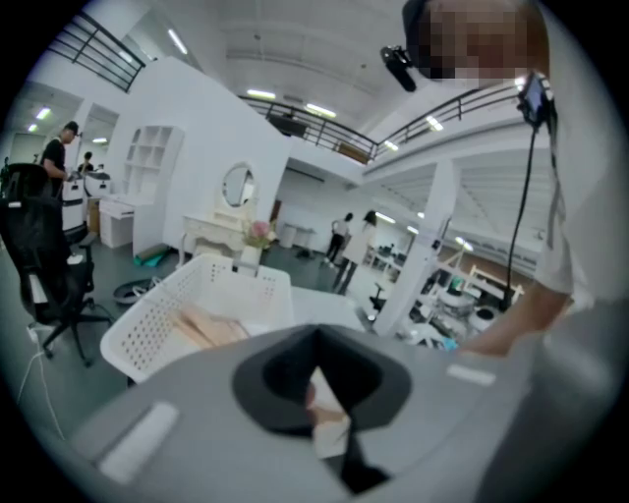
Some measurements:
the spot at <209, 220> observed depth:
1.6 m
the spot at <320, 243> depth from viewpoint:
4.7 m
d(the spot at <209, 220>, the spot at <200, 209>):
0.5 m
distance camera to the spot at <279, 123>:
2.9 m
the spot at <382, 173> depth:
2.6 m
